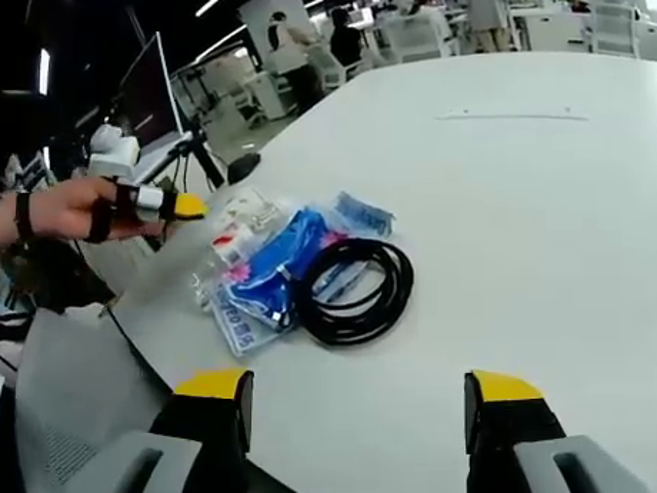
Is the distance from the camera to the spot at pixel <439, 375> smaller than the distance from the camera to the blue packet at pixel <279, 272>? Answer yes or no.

yes

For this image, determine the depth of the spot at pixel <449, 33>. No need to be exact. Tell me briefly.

Maybe 209 centimetres.

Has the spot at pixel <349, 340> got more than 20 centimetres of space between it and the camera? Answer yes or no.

yes

